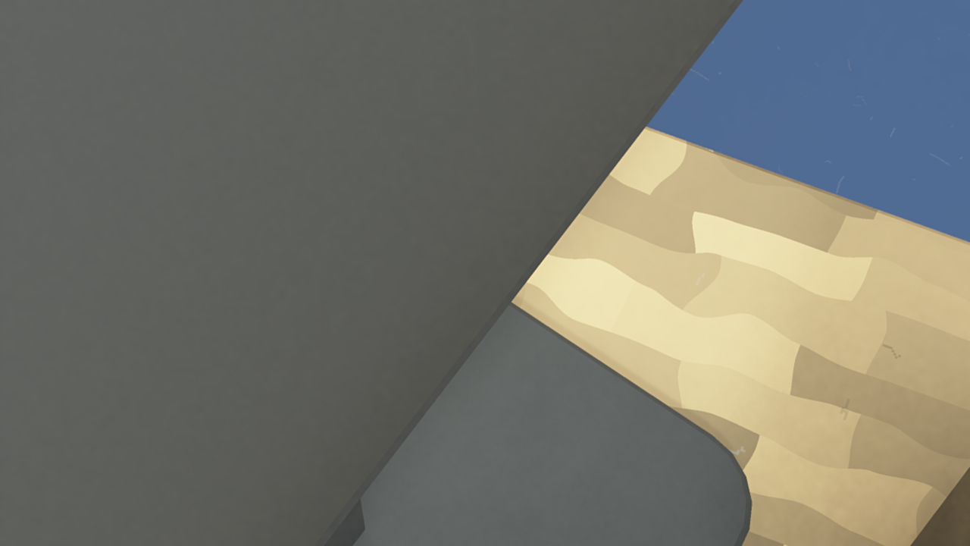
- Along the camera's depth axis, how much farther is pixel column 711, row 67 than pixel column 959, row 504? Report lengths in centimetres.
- Around 86 centimeters
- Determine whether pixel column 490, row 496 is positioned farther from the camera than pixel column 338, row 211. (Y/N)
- Y
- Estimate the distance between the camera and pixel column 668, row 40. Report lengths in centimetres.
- Around 51 centimeters
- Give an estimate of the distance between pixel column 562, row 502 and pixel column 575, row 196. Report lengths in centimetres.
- Around 11 centimeters
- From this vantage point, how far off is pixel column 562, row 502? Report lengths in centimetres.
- Around 58 centimeters
